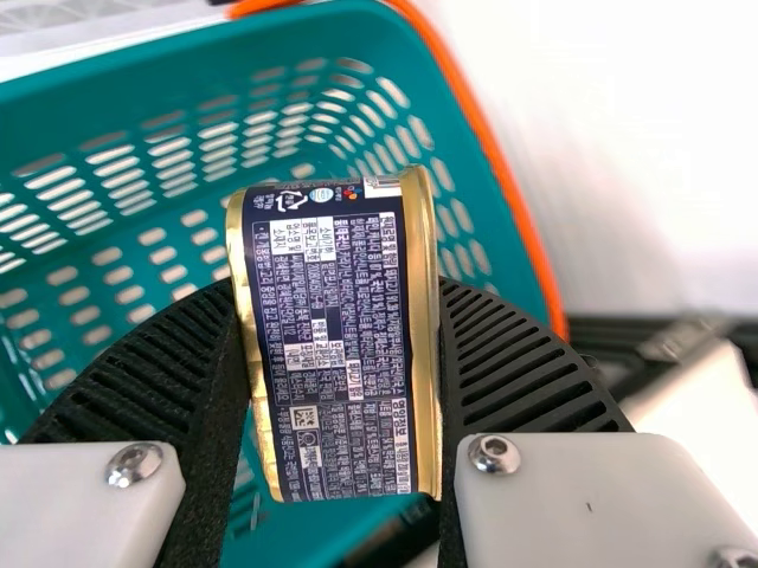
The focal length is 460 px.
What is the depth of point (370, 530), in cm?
23.1
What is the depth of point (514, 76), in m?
0.432
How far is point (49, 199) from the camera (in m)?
0.277
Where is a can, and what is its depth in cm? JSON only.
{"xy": [333, 257], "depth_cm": 10.9}
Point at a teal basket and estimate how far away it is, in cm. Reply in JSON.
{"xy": [127, 147], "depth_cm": 26.9}
